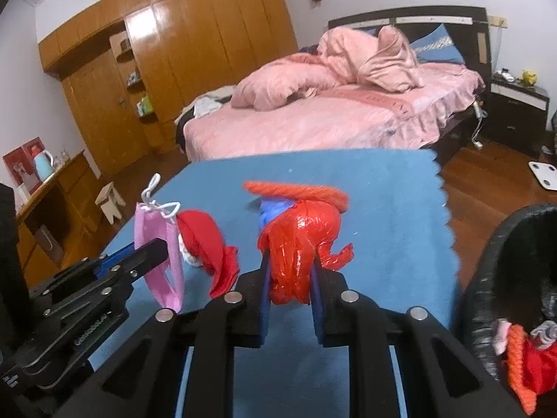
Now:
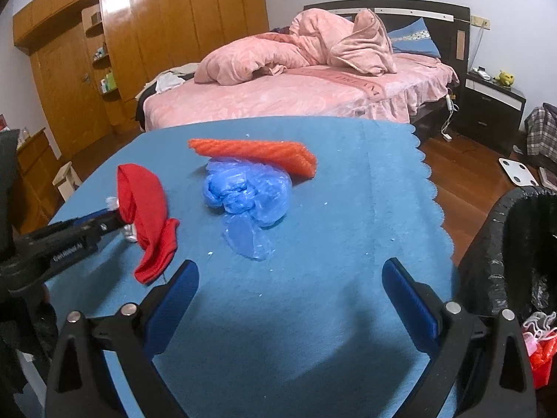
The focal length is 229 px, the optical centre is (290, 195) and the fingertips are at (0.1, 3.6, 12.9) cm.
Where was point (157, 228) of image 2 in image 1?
[219, 257]
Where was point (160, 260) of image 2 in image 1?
[227, 281]
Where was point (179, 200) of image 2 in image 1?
[236, 229]
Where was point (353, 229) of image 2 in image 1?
[376, 253]
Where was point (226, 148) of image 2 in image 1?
[275, 191]
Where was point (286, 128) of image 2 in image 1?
[324, 163]
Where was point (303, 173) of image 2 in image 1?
[337, 209]
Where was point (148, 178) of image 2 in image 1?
[205, 221]
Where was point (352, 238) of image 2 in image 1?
[376, 261]
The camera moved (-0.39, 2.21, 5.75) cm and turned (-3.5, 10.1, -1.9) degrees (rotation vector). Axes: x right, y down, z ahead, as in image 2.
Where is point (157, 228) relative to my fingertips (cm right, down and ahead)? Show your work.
Match in image 1: (219, 257)
Lens distortion: too large to triangulate
Estimated depth ≈ 17.8 cm
Right of the camera ≈ -11.9 cm
Down from the camera ≈ 2.9 cm
Offset = (right, down, depth) − fingertips = (-11.9, 2.9, 17.8) − (0.1, 3.6, 12.9) = (-12.0, -0.7, 4.9) cm
Between the fingers? no
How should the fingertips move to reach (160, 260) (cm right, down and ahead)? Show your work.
Match in image 1: (227, 281)
Lens distortion: too large to triangulate
Estimated depth ≈ 16.5 cm
Right of the camera ≈ -11.0 cm
Down from the camera ≈ 5.5 cm
Offset = (right, down, depth) − fingertips = (-11.0, 5.5, 16.5) − (0.1, 3.6, 12.9) = (-11.1, 1.9, 3.6) cm
Between the fingers? no
